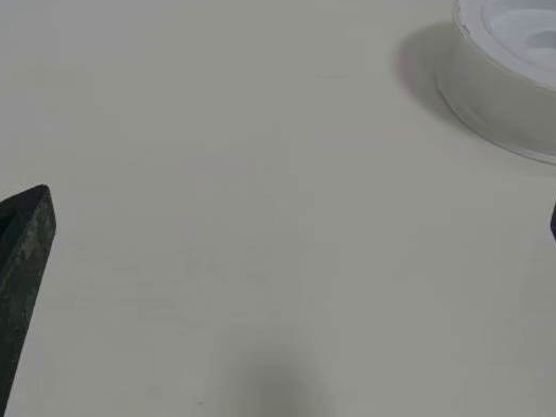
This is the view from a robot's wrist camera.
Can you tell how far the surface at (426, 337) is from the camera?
Approximately 21.4 cm.

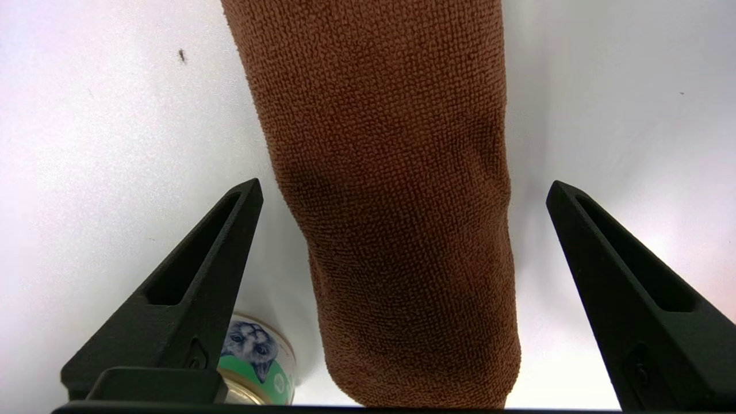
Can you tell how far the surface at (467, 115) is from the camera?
Approximately 9.0 cm.

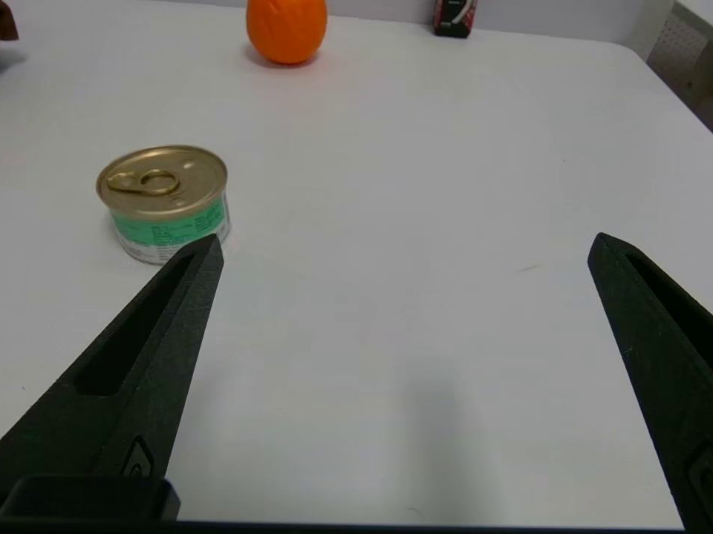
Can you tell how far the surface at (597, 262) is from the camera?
Approximately 11.2 cm.

